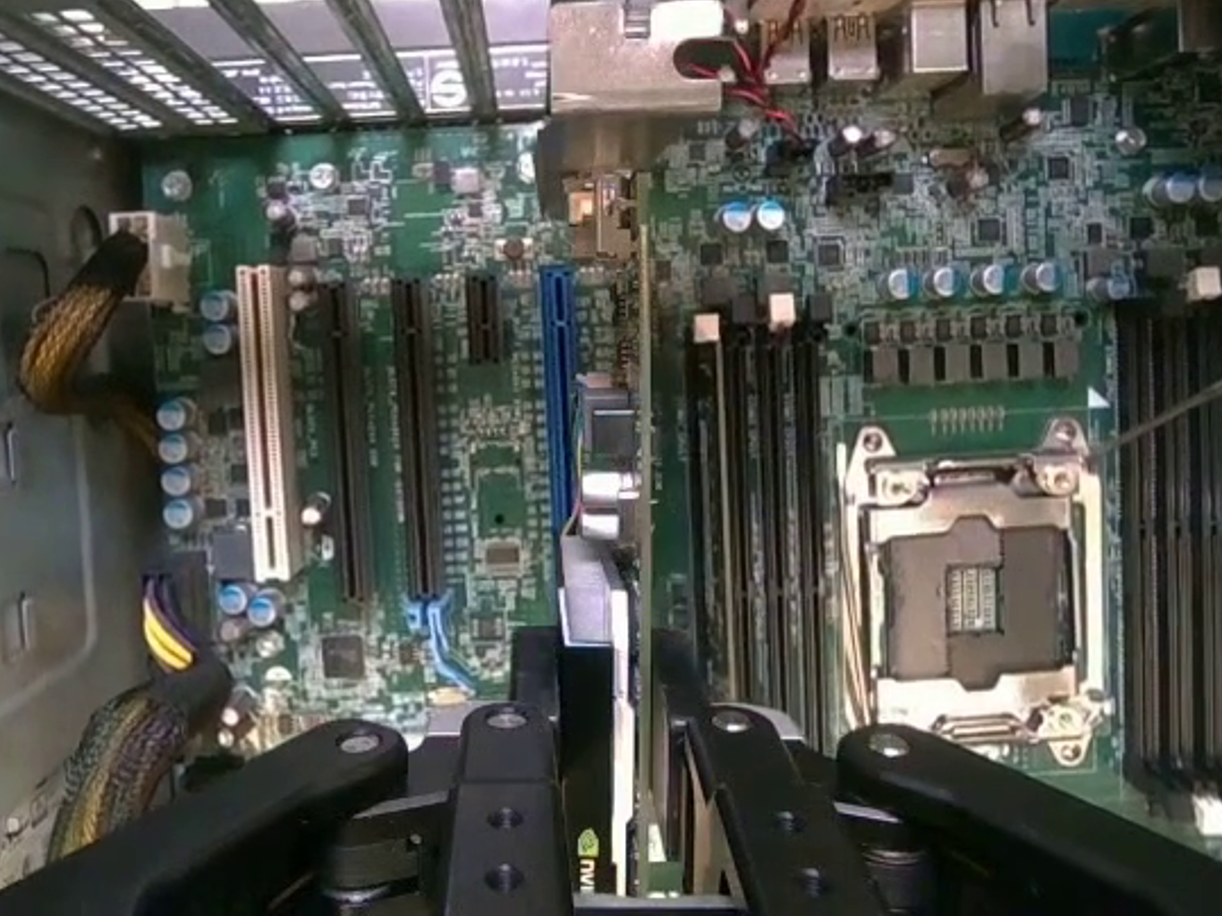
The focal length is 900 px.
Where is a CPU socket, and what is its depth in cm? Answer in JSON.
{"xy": [966, 601], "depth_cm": 25.5}
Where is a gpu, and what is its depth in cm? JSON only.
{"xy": [597, 588], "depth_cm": 15.9}
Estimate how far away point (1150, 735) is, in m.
0.26
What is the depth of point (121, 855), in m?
0.08
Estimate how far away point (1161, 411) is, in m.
0.25
